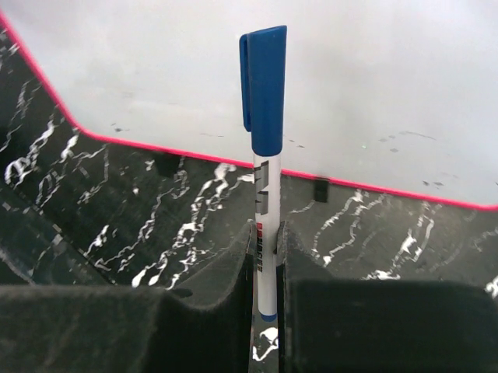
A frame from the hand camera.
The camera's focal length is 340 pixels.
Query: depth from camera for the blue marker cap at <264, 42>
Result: Roughly 0.096 m.
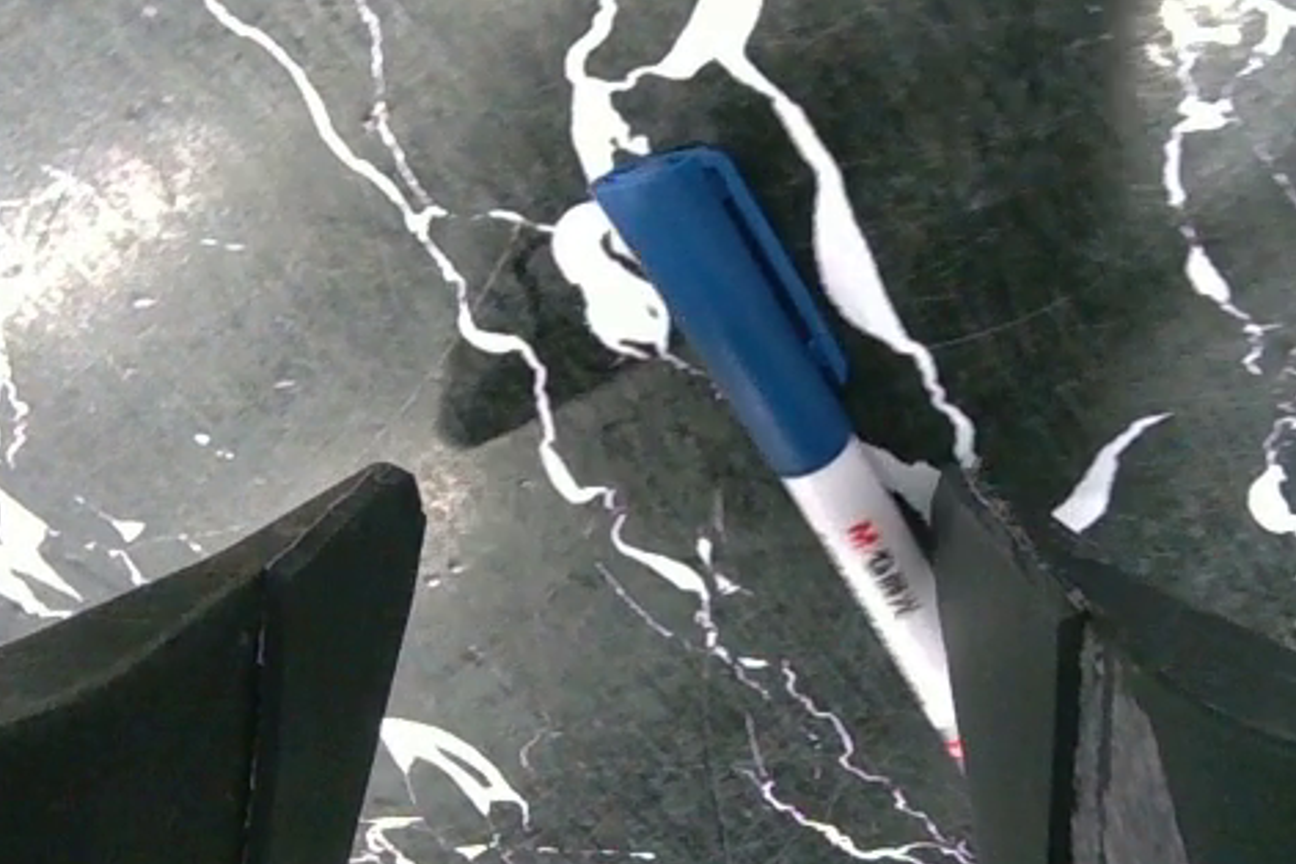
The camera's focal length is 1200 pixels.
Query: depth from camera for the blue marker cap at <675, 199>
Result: Roughly 0.131 m.
